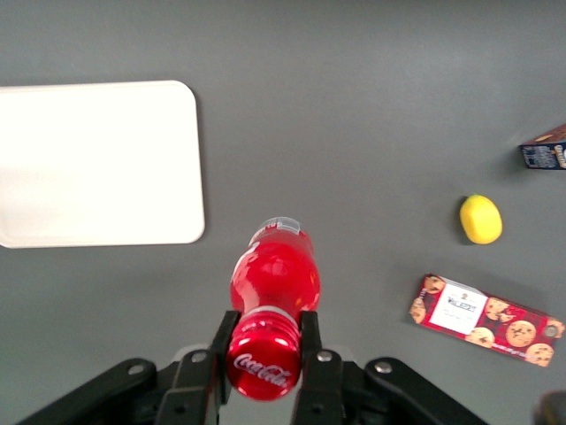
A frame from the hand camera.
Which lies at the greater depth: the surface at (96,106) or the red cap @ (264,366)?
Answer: The surface at (96,106)
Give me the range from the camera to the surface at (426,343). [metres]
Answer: 0.621 meters
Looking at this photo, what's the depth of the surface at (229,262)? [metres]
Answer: 0.601 meters
